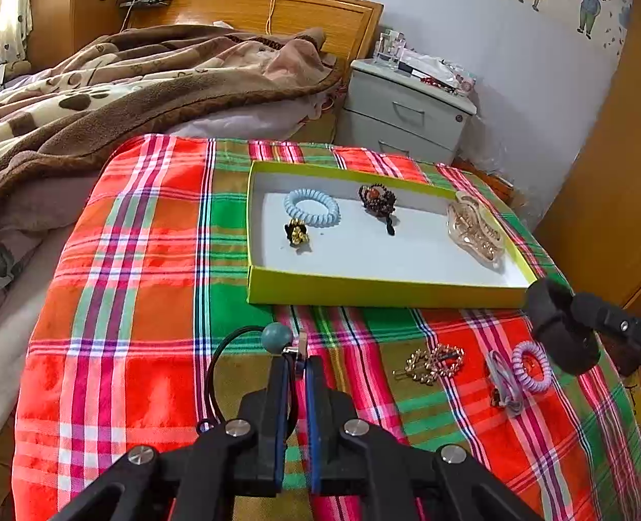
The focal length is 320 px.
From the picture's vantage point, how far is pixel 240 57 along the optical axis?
0.89 metres

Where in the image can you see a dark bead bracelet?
[377, 199]

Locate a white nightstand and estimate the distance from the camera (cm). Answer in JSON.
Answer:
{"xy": [407, 111], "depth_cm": 86.9}

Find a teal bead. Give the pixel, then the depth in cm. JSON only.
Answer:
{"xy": [277, 336], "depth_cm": 12.9}

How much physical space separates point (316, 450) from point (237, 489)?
22 millimetres

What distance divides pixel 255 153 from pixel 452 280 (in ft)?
0.89

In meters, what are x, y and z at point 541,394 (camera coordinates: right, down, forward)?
(0.200, 0.112, 0.210)

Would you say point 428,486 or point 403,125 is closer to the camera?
point 428,486

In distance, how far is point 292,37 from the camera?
0.92 metres

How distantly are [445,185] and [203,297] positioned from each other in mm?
381

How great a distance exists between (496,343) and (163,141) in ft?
1.38

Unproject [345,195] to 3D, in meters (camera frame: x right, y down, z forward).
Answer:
(0.028, -0.069, 0.332)

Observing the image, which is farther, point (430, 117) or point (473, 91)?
point (473, 91)

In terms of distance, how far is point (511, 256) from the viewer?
306mm

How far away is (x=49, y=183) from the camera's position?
0.28 metres

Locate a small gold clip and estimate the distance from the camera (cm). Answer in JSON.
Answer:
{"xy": [296, 234], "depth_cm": 25.0}

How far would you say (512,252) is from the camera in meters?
0.31

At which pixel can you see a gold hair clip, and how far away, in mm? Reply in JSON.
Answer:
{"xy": [429, 365], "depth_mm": 205}

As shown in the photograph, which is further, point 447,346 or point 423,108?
point 423,108

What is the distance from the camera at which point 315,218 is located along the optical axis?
28.2cm

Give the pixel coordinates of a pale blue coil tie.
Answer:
[312, 207]

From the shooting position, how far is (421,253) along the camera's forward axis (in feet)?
0.97

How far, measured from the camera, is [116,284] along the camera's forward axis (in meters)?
0.19
